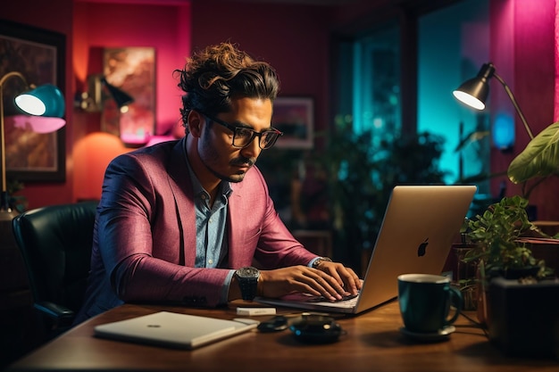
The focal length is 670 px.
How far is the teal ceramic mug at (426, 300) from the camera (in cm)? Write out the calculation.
Endpoints: (398, 302), (462, 302)
True size: about 11.9 cm
Size in the image = 462 - 398 = 64 px
Distance from the camera = focal length * true size / size in the image = 670 * 11.9 / 64 = 124.6 cm
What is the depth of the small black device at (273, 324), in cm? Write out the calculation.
Endpoints: (257, 326), (288, 323)
True size: about 6.1 cm
Size in the image = sqrt((288 - 257)^2 + (326 - 323)^2) = 31 px
Distance from the camera = focal length * true size / size in the image = 670 * 6.1 / 31 = 131.8 cm
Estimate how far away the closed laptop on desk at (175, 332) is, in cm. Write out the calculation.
Endpoints: (93, 331), (257, 322)
True size: about 30.6 cm
Size in the image = sqrt((257 - 93)^2 + (331 - 322)^2) = 164 px
Distance from the camera = focal length * true size / size in the image = 670 * 30.6 / 164 = 125.0 cm
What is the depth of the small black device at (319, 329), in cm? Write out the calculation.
Endpoints: (289, 329), (342, 329)
True size: about 9.7 cm
Size in the image = 342 - 289 = 53 px
Distance from the camera = focal length * true size / size in the image = 670 * 9.7 / 53 = 122.6 cm
